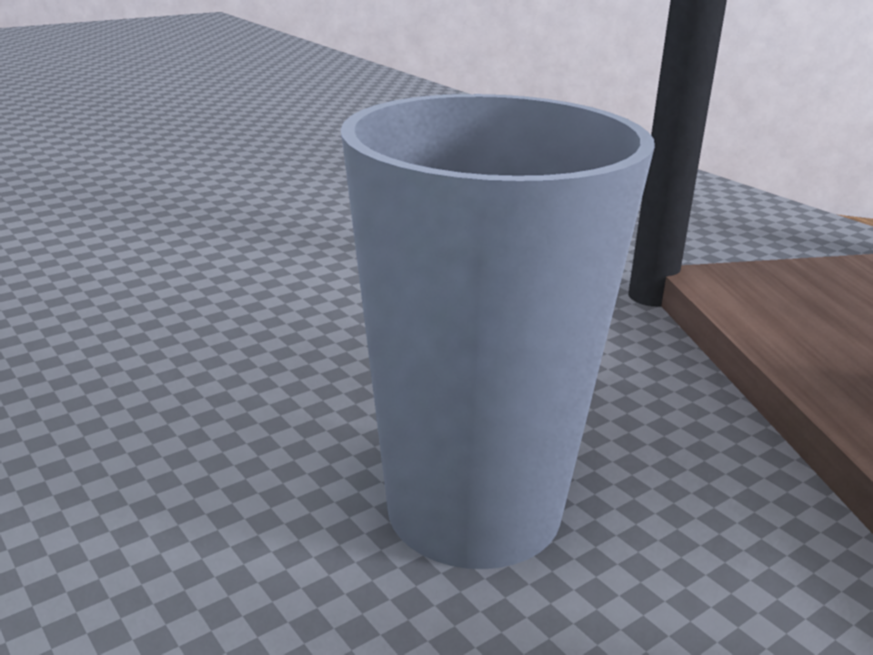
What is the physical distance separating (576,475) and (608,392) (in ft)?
0.167

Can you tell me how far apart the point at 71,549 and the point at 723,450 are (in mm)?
195

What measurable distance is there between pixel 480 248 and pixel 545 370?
0.117 feet

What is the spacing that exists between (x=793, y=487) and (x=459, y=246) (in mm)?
149

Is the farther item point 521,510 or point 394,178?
point 521,510

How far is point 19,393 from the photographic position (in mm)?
299

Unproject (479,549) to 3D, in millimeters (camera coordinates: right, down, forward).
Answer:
(11, 57, 226)

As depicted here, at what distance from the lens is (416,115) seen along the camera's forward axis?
225 mm

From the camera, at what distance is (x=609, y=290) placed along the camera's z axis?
199mm

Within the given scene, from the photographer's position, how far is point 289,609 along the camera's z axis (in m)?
0.217

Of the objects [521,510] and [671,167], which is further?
[671,167]

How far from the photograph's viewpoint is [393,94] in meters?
0.691

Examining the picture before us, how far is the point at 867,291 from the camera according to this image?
356mm

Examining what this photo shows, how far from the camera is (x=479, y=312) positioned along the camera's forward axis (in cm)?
18.6

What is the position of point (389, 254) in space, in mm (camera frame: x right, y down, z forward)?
(-10, -16, 189)

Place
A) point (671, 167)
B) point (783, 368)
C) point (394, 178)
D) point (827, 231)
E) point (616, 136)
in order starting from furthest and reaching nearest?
point (827, 231), point (671, 167), point (783, 368), point (616, 136), point (394, 178)

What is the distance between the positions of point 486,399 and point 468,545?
48 millimetres

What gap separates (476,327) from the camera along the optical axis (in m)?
0.189

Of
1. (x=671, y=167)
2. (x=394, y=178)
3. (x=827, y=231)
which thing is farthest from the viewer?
(x=827, y=231)

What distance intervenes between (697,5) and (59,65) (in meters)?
0.610

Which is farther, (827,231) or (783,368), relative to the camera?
(827,231)

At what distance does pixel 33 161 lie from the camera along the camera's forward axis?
519mm

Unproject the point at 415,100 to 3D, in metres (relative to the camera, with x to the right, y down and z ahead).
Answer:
(-0.005, -0.058, 0.224)
